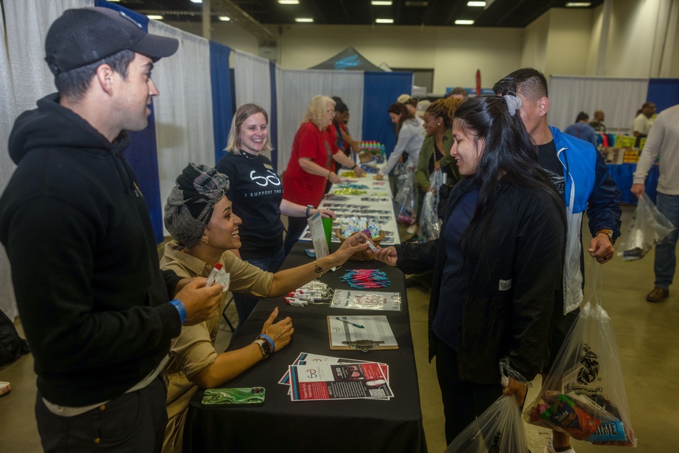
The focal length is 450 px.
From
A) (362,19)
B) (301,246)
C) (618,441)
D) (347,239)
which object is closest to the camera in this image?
(618,441)

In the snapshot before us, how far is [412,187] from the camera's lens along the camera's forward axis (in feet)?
18.5

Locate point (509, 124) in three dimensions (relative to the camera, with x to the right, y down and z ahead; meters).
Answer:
(0.51, -0.31, 1.37)

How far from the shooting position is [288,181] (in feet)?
12.5

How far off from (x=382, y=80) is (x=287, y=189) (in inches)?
298

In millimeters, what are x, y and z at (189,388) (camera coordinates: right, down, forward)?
(-460, 494, 1387)

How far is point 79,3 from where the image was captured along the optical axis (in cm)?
322

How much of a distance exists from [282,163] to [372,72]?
2976mm

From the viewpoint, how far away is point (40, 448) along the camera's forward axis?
6.82 ft

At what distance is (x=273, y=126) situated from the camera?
9.56 m

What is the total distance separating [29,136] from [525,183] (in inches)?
48.9

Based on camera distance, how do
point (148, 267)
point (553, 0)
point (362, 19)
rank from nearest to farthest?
1. point (148, 267)
2. point (553, 0)
3. point (362, 19)

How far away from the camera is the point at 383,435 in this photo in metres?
1.21

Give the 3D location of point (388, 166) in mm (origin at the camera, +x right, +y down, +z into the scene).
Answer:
(579, -713, 5414)

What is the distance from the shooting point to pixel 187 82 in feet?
16.9

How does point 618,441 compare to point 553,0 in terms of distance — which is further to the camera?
point 553,0

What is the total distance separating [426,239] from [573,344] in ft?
7.10

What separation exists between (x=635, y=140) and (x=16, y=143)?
8724mm

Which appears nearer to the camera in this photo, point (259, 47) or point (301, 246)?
point (301, 246)

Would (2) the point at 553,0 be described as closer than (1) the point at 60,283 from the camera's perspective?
No

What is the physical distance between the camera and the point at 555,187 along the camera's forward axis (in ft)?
4.79

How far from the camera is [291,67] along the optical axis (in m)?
14.6

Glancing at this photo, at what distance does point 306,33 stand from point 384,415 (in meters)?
14.8
